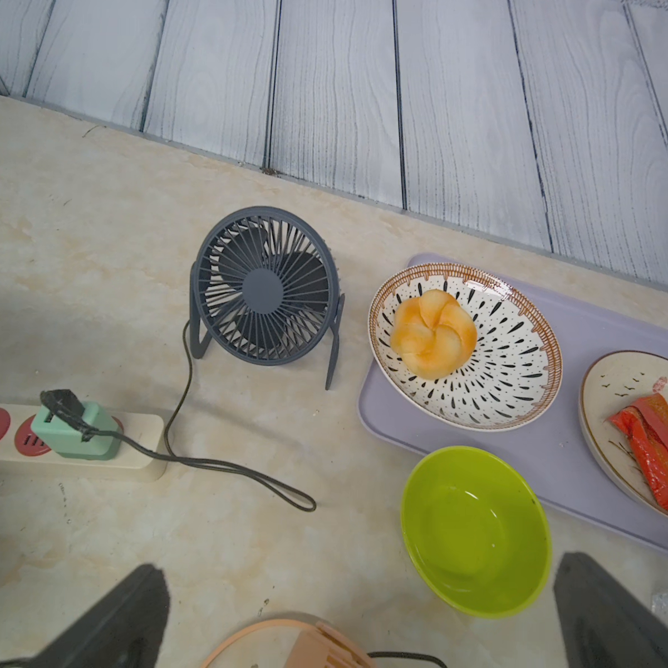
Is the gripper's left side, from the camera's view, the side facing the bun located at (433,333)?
no

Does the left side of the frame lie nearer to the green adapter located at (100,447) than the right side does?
yes

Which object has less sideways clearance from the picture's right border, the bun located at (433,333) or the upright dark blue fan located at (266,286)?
the bun

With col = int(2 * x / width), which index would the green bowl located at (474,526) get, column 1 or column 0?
column 1

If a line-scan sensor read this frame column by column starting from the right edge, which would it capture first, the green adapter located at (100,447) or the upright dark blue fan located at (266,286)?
the upright dark blue fan

